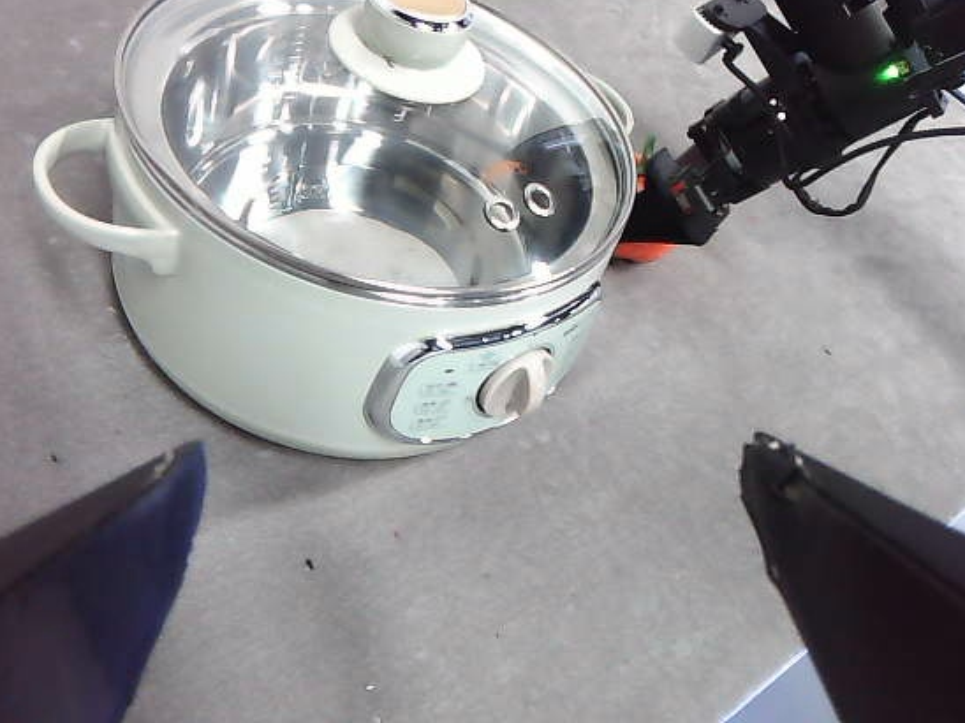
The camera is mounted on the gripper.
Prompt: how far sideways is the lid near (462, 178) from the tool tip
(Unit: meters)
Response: 0.009 to the left

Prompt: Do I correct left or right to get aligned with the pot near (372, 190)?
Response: left

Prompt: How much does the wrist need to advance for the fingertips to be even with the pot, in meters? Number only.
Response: 0.374

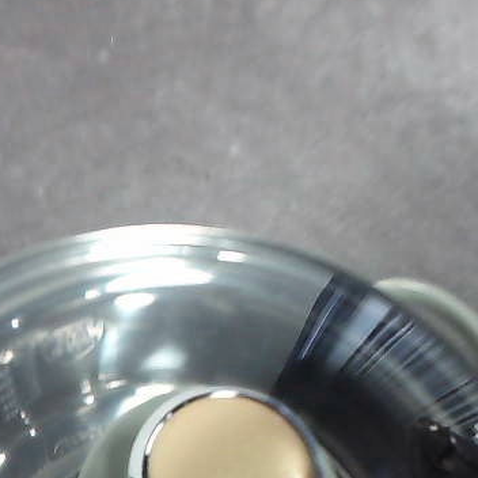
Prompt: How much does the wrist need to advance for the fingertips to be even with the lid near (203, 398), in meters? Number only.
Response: 0.025

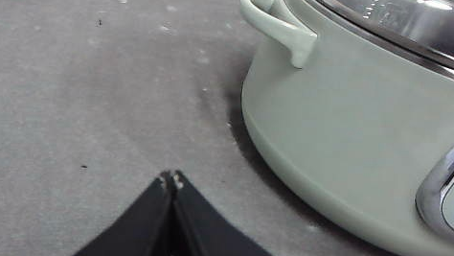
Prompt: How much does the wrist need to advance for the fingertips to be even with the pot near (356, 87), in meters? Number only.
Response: 0.122

